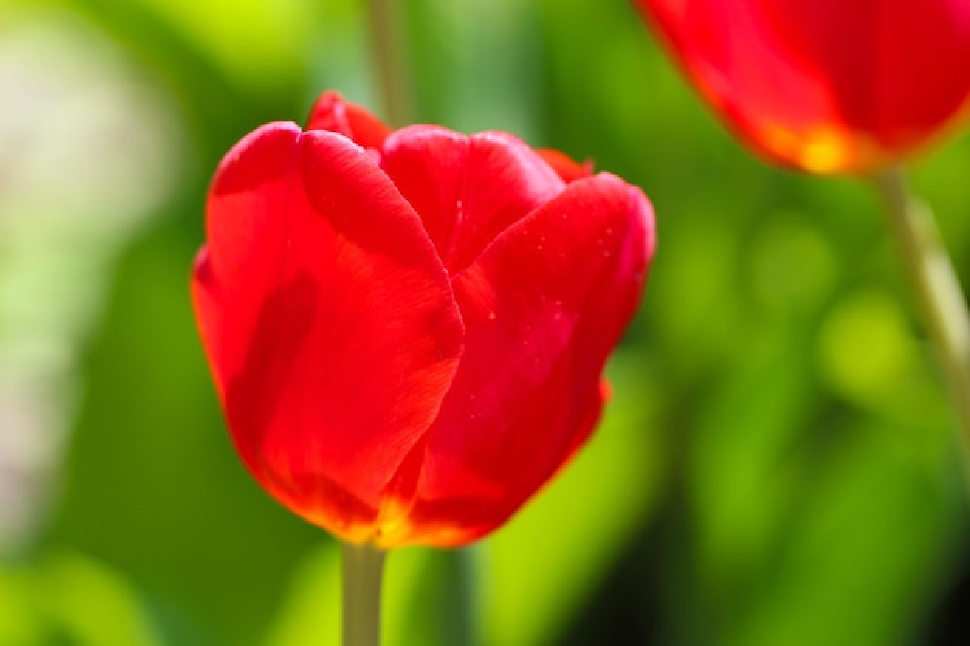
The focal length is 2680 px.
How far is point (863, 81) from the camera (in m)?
0.44
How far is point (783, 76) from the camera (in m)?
0.44
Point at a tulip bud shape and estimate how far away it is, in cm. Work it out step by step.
Position in the image: (412, 319)
Edges: (202, 332), (636, 304)
Size in pixels = √((636 - 202)² + (332 - 304)²) = 435 px
True size ≈ 5.8 cm
Depth = focal length × true size / size in pixels = 2680 × 5.8 / 435 = 35.7 cm
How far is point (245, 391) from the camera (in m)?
0.36
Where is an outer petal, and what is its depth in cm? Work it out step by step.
Position in the image: (323, 323)
Edges: (288, 124), (357, 539)
Size in pixels = √((357 - 288)² + (539 - 124)²) = 421 px
True size ≈ 5.6 cm
Depth = focal length × true size / size in pixels = 2680 × 5.6 / 421 = 35.6 cm
